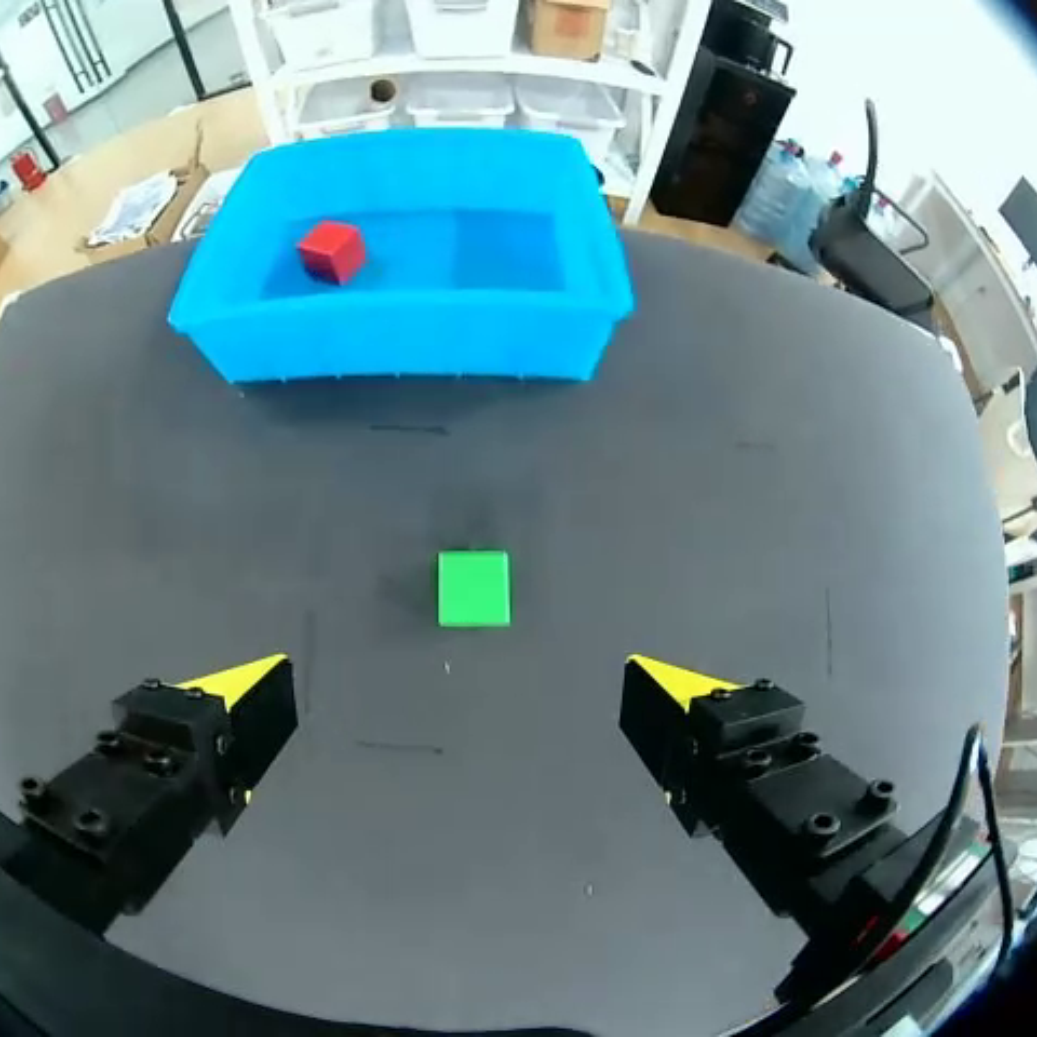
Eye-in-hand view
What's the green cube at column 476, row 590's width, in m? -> 0.030 meters
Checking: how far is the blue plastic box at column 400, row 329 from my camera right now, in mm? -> 202 millimeters
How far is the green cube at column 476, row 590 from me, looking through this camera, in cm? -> 18.4 centimeters
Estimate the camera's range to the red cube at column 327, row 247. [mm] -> 234 millimeters
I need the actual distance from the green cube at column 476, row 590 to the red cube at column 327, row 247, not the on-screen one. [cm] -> 21.7 centimeters
